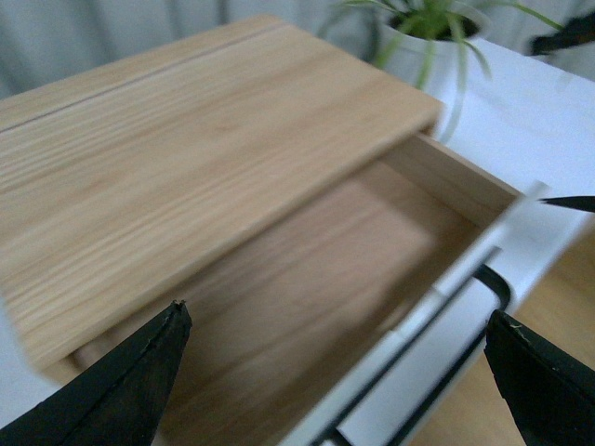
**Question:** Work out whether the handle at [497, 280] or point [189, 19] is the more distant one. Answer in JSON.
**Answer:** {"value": "point [189, 19]"}

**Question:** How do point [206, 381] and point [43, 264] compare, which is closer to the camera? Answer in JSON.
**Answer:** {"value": "point [43, 264]"}

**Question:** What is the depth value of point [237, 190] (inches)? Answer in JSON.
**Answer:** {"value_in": 10.0}

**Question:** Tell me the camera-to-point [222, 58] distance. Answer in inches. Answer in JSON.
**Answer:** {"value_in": 15.0}

